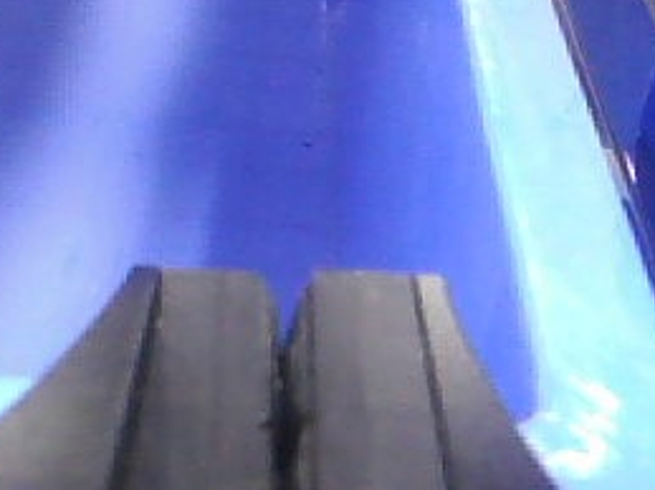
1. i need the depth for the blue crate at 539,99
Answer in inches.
approximately 8.1 inches
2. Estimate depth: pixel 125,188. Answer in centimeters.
approximately 44.0 centimeters
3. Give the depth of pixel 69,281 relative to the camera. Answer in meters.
approximately 0.418 meters
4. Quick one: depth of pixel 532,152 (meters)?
approximately 0.194 meters
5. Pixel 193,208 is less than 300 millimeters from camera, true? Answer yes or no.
no
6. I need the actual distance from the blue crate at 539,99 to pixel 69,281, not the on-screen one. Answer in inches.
approximately 9.7 inches
